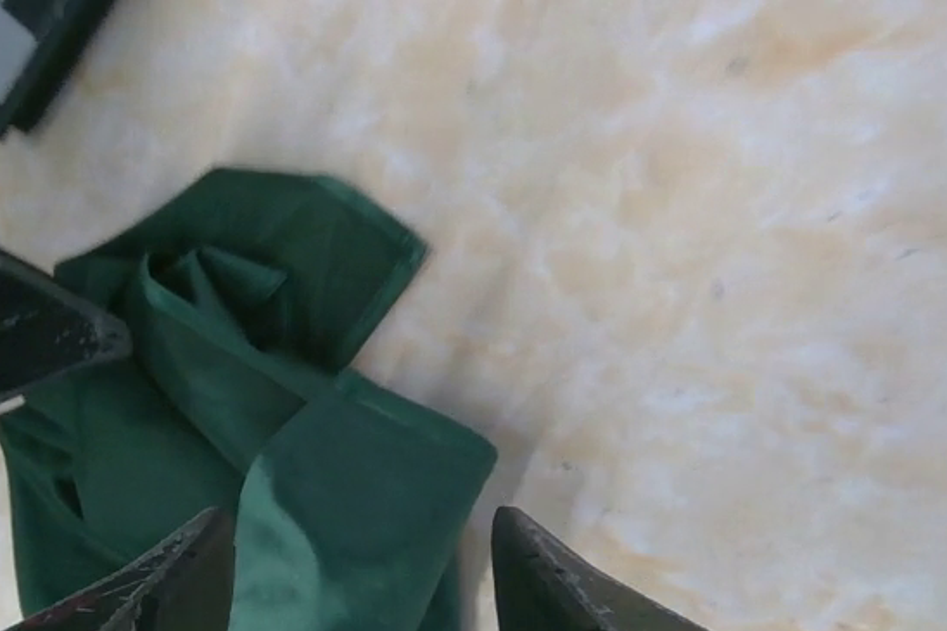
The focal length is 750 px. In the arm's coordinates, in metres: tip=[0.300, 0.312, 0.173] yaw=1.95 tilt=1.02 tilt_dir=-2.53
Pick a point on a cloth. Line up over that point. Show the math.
Cloth: at (251, 280)
Spot straight below the gripper: (509, 513)
Gap right in the image ≈ -0.103 m
Gap up in the image ≈ 0.097 m
Image right, in the arm's axes = (cos(yaw), sin(yaw)) = (cos(1.95), sin(1.95)) = (-0.370, 0.929)
Image up, in the arm's axes = (-sin(yaw), cos(yaw)) = (-0.929, -0.370)
Move = gap right × image right + gap up × image up = -0.103 × (-0.370, 0.929) + 0.097 × (-0.929, -0.370) = (-0.052, -0.132) m
Target = tip + move = (0.300, 0.312) + (-0.052, -0.132) = (0.248, 0.180) m
Distance to move = √((-0.052)² + (-0.132)²) = 0.142 m
Already lined up (within 0.02 m)? 0.142 ≥ 0.02, so no
